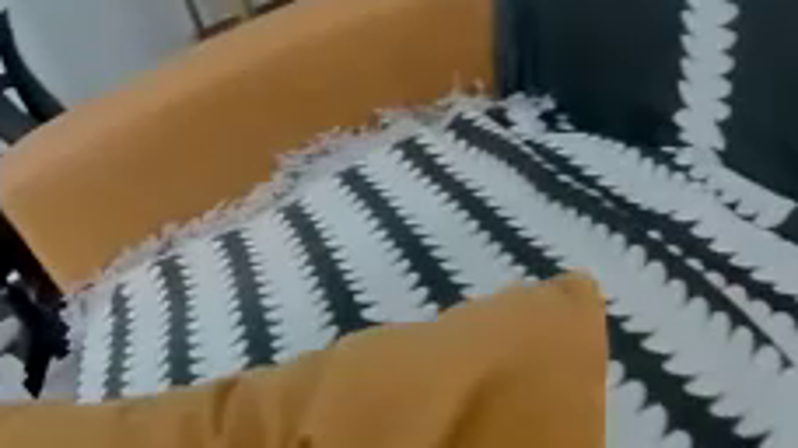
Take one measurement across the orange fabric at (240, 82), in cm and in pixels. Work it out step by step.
Actual size: about 13.3 cm
Endpoints: (218, 35), (276, 158)
Apparent size = sqrt((276 - 218)^2 + (158 - 35)^2) = 136 px
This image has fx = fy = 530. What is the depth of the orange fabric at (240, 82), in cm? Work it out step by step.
Distance = focal length * actual size / apparent size = 530 * 13.3 / 136 = 51.8 cm
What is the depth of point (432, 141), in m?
0.490
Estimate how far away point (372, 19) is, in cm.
47.7
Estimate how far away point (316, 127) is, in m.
0.514
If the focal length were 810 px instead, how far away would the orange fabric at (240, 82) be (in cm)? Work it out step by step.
Distance = focal length * actual size / apparent size = 810 * 13.3 / 136 = 79.2 cm
